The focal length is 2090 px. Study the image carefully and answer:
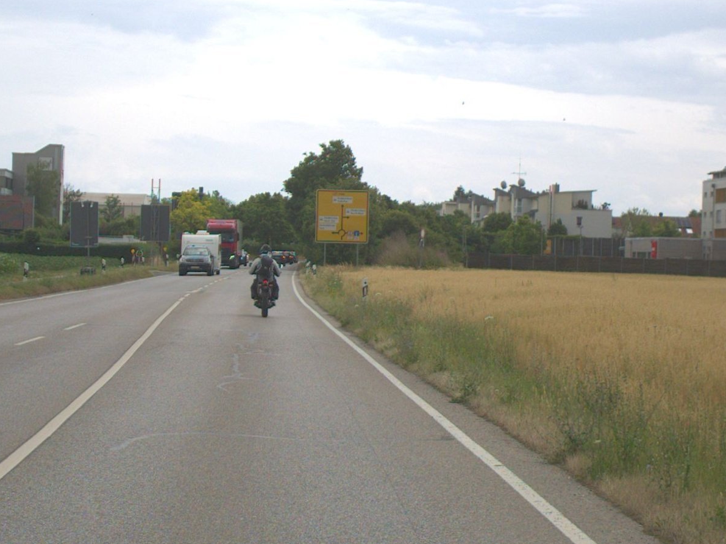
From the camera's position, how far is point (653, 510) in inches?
505

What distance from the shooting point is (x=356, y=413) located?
837 inches

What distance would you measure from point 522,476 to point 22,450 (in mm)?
3942

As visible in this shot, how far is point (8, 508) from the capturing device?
12.6 meters

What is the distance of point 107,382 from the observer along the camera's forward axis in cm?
2524

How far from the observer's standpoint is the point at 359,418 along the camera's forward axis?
20721 millimetres

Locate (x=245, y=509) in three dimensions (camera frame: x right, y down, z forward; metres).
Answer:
(-0.73, 1.46, 12.90)

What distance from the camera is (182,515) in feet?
41.2

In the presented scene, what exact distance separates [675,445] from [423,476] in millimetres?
2051

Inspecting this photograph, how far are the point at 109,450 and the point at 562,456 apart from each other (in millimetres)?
3604

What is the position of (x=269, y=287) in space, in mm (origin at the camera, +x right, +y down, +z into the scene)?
(-2282, 382, 50723)

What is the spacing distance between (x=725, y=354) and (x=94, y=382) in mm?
8026

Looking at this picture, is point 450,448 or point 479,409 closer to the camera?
point 450,448

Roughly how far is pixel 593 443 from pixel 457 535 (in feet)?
13.2

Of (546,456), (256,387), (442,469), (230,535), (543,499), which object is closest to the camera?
(230,535)

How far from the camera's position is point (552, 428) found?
18761mm

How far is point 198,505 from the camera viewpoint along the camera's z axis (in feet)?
42.7

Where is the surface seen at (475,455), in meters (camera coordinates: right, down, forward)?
(0.91, 1.48, 16.92)

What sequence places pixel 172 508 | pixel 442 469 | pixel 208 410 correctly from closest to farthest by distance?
pixel 172 508 < pixel 442 469 < pixel 208 410

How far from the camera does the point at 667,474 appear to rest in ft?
42.1

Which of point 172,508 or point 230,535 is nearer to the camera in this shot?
point 230,535

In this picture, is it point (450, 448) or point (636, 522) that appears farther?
point (450, 448)

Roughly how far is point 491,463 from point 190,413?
5054 millimetres
